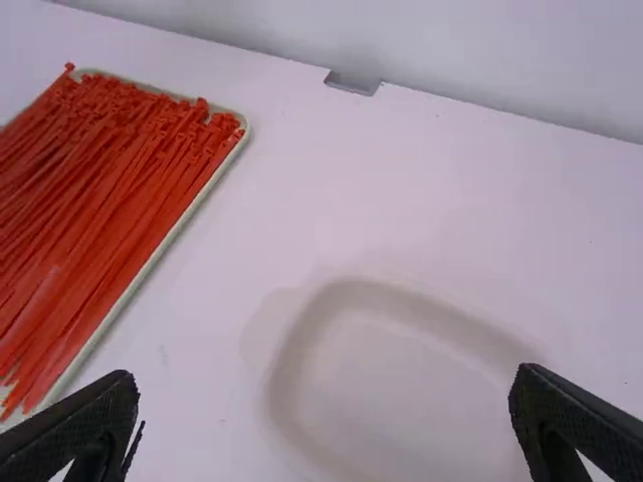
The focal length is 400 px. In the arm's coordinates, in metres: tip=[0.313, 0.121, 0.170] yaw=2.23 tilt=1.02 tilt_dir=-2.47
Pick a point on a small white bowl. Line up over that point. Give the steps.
Small white bowl: pixel (392, 382)
Spot straight below the gripper: (337, 455)
Error right in the image ≈ 0.042 m
Error up in the image ≈ 0.049 m
Image right, in the arm's axes = (cos(yaw), sin(yaw)) = (cos(2.23), sin(2.23)) = (-0.612, 0.790)
Image up, in the arm's axes = (-sin(yaw), cos(yaw)) = (-0.790, -0.612)
Move = error right × image right + error up × image up = 0.042 × (-0.612, 0.790) + 0.049 × (-0.790, -0.612) = (-0.064, 0.003) m
Goal = tip + move = (0.313, 0.121) + (-0.064, 0.003) = (0.249, 0.124) m
Length of the move = √((-0.064)² + 0.003²) = 0.064 m
Lined up before the move (within 0.02 m)? 0.064 ≥ 0.02, so no
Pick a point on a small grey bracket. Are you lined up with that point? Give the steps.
Small grey bracket: pixel (352, 82)
Spot straight below the gripper: (337, 455)
Error right in the image ≈ 0.028 m
Error up in the image ≈ 0.401 m
Image right, in the arm's axes = (cos(yaw), sin(yaw)) = (cos(2.23), sin(2.23)) = (-0.612, 0.790)
Image up, in the arm's axes = (-sin(yaw), cos(yaw)) = (-0.790, -0.612)
Move = error right × image right + error up × image up = 0.028 × (-0.612, 0.790) + 0.401 × (-0.790, -0.612) = (-0.334, -0.223) m
Goal = tip + move = (0.313, 0.121) + (-0.334, -0.223) = (-0.021, -0.102) m
Length of the move = √((-0.334)² + (-0.223)²) = 0.402 m
Lined up (within 0.02 m)? 0.402 ≥ 0.02, so no
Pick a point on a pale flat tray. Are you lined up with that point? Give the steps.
Pale flat tray: pixel (135, 285)
Spot straight below the gripper: (337, 455)
Error right in the image ≈ -0.167 m
Error up in the image ≈ 0.128 m
Image right, in the arm's axes = (cos(yaw), sin(yaw)) = (cos(2.23), sin(2.23)) = (-0.612, 0.790)
Image up, in the arm's axes = (-sin(yaw), cos(yaw)) = (-0.790, -0.612)
Move = error right × image right + error up × image up = -0.167 × (-0.612, 0.790) + 0.128 × (-0.790, -0.612) = (0.001, -0.210) m
Goal = tip + move = (0.313, 0.121) + (0.001, -0.210) = (0.314, -0.089) m
Length of the move = √(0.001² + (-0.210)²) = 0.210 m
Lined up (within 0.02 m)? 0.210 ≥ 0.02, so no
